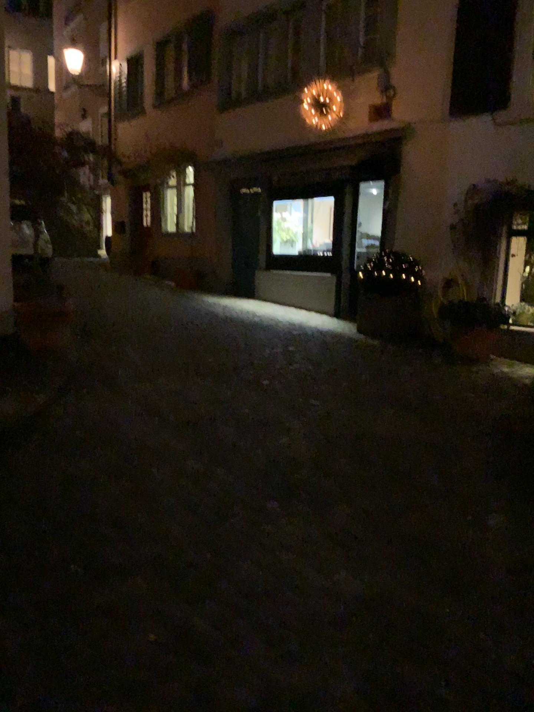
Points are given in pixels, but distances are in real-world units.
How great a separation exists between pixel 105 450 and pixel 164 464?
419mm

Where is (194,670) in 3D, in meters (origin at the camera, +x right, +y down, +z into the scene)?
(-0.22, 1.01, 1.85)

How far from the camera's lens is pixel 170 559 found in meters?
2.48

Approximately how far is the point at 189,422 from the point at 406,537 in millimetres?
1915

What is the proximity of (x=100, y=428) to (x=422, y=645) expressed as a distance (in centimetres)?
263

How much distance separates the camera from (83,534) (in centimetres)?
265

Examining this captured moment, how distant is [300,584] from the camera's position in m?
2.37

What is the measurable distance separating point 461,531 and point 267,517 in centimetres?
95

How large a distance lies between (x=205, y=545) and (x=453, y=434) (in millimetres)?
2287

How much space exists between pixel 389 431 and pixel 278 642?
2421 millimetres

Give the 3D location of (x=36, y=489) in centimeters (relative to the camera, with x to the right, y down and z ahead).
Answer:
(-119, 73, 307)

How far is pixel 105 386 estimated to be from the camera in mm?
4922

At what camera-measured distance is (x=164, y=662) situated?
1.87 metres

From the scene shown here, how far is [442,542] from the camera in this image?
109 inches

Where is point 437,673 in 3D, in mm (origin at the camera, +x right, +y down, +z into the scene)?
(549, 1045, 1901)

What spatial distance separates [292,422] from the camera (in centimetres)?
434

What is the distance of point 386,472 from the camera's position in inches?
140

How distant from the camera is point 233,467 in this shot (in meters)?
3.52
